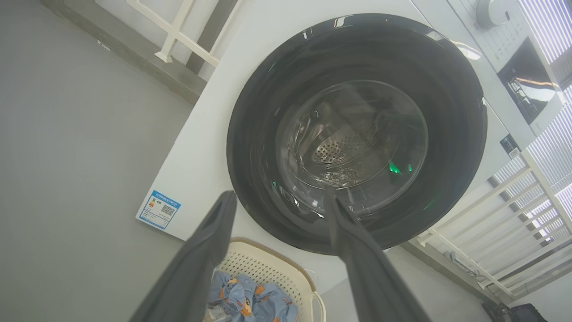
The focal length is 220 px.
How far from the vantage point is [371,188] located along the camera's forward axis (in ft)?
1.74

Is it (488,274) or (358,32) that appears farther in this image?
(488,274)

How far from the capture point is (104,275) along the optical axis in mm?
435

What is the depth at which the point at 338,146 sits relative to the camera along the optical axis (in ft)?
1.61

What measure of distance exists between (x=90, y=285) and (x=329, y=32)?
0.63 m

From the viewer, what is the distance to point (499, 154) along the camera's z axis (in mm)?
457

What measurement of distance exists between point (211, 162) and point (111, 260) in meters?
0.31

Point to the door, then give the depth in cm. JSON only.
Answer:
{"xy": [258, 134], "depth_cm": 40.8}

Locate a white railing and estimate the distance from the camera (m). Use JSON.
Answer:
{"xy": [514, 215], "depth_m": 1.751}

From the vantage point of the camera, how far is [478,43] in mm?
353

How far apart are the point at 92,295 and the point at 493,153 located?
0.87 m

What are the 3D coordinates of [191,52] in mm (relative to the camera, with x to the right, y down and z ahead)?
(-545, -692, 1227)

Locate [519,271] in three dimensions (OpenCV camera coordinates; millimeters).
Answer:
(2372, 1008, 2098)

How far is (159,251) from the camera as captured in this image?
1.783 feet

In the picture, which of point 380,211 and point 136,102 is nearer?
point 380,211

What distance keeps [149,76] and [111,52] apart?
0.20 metres

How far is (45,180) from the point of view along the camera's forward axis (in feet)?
1.58

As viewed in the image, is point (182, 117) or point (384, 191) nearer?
point (384, 191)

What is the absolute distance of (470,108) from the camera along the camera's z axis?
0.36m
